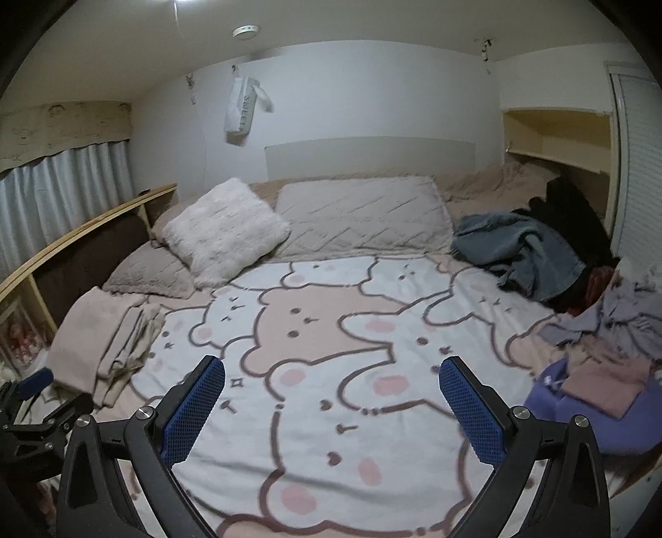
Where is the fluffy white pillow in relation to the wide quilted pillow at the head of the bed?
The fluffy white pillow is next to the wide quilted pillow, on its left.
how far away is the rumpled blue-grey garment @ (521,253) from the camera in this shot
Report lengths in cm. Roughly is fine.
Around 55 cm.
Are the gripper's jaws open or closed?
The gripper's jaws are open.
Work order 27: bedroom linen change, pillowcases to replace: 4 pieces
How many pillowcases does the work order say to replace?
4 pieces
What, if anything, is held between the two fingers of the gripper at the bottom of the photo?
Nothing
